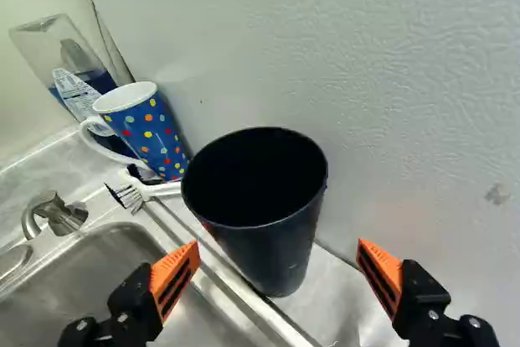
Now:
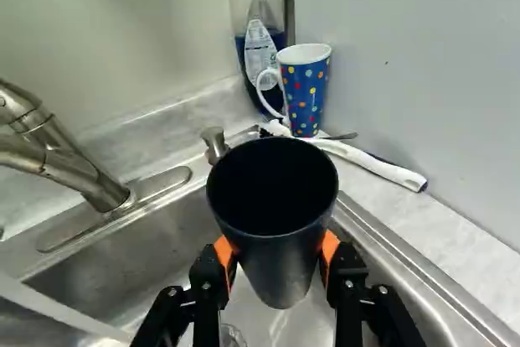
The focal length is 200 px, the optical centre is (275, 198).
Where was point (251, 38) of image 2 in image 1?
[63, 88]
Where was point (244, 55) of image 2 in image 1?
[66, 105]
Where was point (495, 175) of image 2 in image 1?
hidden
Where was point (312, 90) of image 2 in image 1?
[147, 134]
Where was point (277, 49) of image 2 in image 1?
[101, 94]
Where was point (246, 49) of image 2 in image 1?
[64, 98]
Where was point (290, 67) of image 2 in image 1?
[106, 116]
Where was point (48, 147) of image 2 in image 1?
out of view
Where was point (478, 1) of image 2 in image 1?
[222, 34]
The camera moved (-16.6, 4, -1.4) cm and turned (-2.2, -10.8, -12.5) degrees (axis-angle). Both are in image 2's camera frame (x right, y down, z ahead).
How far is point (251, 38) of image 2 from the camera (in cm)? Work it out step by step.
In image 1: (63, 88)
Lens distortion: too large to triangulate
Depth by eye ≈ 33.2 cm
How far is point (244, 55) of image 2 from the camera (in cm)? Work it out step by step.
In image 1: (66, 105)
Lens distortion: too large to triangulate
Depth by eye ≈ 36.1 cm
